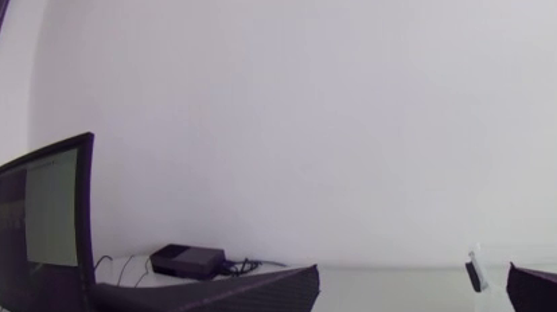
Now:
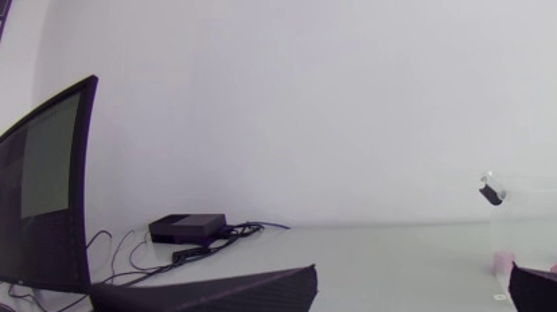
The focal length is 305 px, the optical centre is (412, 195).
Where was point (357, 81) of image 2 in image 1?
[354, 130]
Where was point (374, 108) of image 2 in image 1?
[370, 158]
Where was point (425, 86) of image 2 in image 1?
[421, 138]
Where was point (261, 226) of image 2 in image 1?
[260, 263]
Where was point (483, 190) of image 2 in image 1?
[469, 266]
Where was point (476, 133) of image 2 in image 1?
[469, 186]
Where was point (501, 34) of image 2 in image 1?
[500, 85]
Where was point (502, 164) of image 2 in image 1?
[492, 215]
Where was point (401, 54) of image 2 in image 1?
[399, 104]
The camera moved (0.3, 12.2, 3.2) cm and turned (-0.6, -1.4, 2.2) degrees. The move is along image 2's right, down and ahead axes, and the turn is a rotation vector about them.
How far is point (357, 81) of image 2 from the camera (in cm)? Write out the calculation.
Match in image 1: (354, 130)
Lens distortion: too large to triangulate
Estimated depth ≈ 73.8 cm
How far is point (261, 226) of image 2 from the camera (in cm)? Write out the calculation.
Match in image 1: (260, 263)
Lens distortion: too large to triangulate
Estimated depth ≈ 80.1 cm
